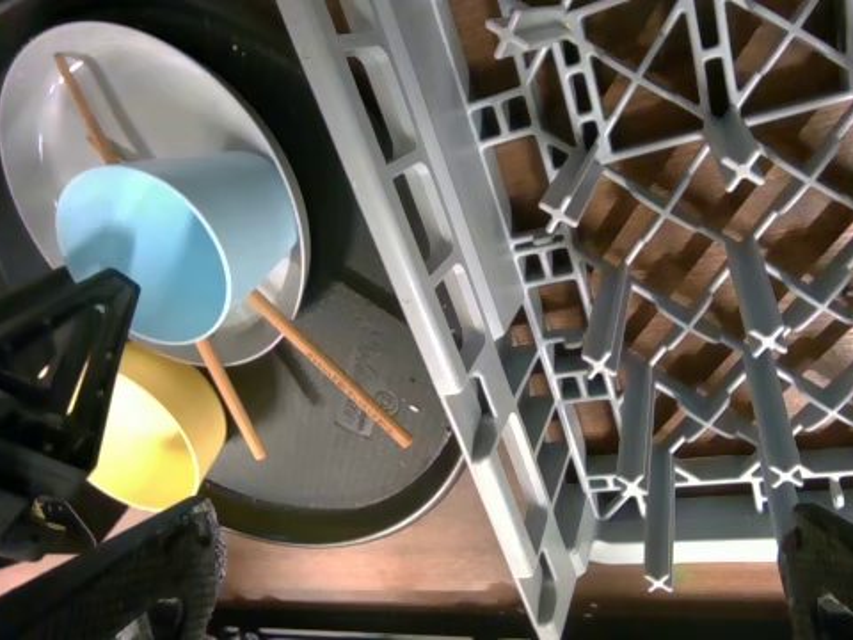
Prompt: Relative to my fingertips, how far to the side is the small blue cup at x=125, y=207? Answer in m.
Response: left by 0.151

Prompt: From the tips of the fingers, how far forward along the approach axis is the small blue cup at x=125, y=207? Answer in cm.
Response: 15.8

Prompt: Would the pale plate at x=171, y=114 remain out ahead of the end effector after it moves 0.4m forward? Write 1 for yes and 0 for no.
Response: 0

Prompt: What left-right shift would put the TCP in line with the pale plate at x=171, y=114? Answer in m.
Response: left by 0.167

